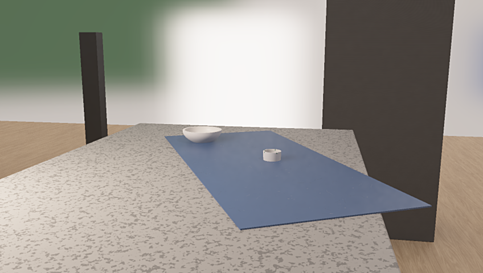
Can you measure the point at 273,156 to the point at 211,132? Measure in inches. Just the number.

8

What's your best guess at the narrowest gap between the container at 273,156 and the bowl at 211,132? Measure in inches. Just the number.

6

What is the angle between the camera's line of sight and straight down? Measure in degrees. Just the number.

79

